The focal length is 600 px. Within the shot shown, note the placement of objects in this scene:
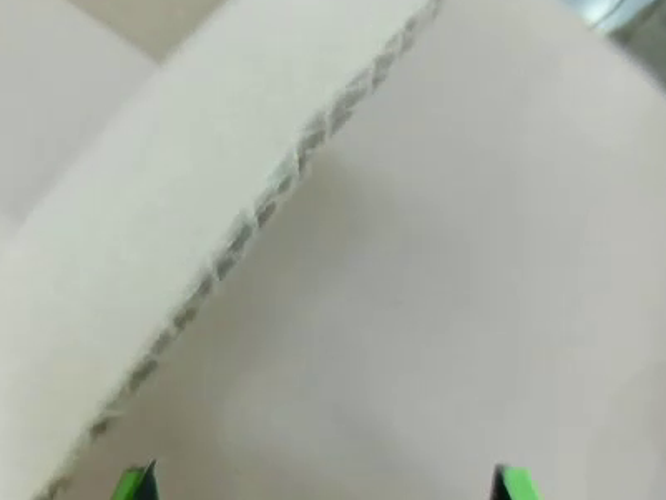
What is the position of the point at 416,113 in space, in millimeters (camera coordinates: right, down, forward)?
(42, -69, 298)

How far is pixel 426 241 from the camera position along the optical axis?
11.10 inches

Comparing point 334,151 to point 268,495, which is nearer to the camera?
point 268,495

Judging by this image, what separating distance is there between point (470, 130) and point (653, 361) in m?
0.16

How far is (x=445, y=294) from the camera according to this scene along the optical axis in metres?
0.28

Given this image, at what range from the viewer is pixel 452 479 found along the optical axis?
25.7 centimetres

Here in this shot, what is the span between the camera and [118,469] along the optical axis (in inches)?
9.17

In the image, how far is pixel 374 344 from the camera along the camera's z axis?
26.6 cm

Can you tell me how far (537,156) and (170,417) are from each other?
222mm

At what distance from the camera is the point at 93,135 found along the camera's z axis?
0.27 metres

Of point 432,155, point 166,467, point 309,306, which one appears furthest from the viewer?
point 432,155

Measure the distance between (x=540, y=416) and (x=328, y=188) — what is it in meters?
0.15

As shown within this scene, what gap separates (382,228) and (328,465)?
11.0 cm

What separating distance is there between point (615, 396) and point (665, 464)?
0.172ft

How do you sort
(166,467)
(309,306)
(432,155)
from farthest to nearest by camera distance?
(432,155), (309,306), (166,467)

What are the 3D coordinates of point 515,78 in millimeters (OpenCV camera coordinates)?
(100, -95, 315)

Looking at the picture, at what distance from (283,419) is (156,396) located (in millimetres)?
55

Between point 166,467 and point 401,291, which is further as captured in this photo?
point 401,291

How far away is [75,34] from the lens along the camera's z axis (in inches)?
10.98

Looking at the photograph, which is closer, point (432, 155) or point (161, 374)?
point (161, 374)

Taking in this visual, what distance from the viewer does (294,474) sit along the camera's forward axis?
246 mm

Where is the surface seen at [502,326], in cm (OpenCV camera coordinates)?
(8.1, 3.5, 27.9)

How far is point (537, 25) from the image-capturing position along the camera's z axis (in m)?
0.33
